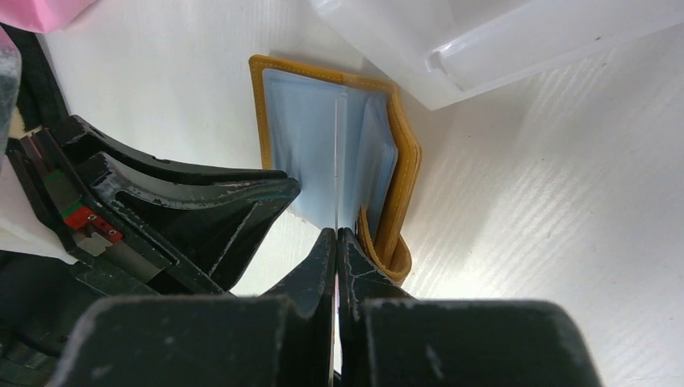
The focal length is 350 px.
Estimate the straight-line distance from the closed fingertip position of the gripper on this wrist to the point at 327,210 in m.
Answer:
0.065

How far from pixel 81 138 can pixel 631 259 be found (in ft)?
0.767

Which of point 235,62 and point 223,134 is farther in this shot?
point 223,134

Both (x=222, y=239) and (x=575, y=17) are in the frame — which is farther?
(x=222, y=239)

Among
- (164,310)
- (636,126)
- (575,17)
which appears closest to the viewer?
(164,310)

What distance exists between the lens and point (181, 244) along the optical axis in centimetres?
16.5

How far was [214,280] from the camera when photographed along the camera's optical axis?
7.32 inches

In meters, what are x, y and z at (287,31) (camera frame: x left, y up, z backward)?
(0.029, 0.089, -0.189)

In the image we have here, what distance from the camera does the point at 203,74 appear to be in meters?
0.240

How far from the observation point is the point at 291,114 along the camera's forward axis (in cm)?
20.1

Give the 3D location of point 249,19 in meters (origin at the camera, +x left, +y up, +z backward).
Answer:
(0.052, 0.100, -0.199)

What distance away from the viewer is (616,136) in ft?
0.436

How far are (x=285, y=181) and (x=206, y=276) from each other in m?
0.072

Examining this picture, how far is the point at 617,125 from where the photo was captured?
13.1cm

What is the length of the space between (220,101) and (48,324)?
162mm

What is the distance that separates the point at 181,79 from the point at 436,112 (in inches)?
7.50

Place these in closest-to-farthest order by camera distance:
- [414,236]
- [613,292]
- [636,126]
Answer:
[636,126] → [613,292] → [414,236]

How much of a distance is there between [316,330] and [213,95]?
23.3 centimetres

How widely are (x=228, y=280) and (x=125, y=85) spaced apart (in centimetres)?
21.4

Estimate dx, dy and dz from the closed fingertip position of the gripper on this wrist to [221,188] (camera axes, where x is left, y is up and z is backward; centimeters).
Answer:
(5.9, 2.0, -2.7)

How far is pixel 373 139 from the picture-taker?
163 millimetres

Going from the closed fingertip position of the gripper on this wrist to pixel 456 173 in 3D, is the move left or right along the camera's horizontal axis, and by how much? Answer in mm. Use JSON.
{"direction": "right", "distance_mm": 60}

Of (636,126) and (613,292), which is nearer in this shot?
(636,126)

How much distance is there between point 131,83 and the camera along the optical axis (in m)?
0.292

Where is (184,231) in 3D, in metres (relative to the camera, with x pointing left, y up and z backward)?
(0.074, -0.017, -0.164)

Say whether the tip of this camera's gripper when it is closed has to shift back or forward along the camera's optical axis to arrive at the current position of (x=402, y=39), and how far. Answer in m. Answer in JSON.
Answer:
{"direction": "back", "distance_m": 0.046}

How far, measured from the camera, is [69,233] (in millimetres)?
114
